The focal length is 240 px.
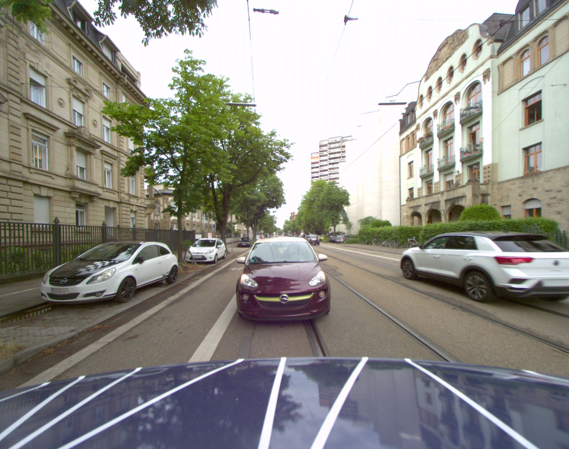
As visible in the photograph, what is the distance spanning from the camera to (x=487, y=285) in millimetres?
4787

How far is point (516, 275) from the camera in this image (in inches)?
165

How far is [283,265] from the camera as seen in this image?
18.7 ft

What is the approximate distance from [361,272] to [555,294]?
6.62 meters

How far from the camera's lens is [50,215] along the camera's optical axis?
1549cm

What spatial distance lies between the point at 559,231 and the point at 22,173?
3217cm

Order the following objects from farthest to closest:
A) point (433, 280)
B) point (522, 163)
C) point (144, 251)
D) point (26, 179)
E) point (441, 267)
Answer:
1. point (522, 163)
2. point (26, 179)
3. point (144, 251)
4. point (433, 280)
5. point (441, 267)

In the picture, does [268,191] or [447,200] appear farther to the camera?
[268,191]

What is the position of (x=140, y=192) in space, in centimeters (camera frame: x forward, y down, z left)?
(2563, -335, 1515)

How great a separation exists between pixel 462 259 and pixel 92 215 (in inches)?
920

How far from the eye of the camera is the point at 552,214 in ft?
50.6

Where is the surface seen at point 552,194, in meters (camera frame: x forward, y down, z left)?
(15.49, -1.84, -17.03)

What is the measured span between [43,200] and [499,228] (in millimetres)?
27481

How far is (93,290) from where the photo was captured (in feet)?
17.0

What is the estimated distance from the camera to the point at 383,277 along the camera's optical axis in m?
8.80

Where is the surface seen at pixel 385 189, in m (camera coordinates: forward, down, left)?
(40.66, -5.69, -16.90)

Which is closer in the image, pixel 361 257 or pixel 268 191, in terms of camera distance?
pixel 361 257

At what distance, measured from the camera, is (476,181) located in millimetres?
19307

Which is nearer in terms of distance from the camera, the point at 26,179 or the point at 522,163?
the point at 26,179

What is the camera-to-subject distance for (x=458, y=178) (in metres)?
22.9

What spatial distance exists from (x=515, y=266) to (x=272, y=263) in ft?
15.5

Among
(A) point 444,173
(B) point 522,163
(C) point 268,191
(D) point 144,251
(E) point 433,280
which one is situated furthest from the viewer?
(C) point 268,191

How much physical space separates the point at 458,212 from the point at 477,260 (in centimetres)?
2166
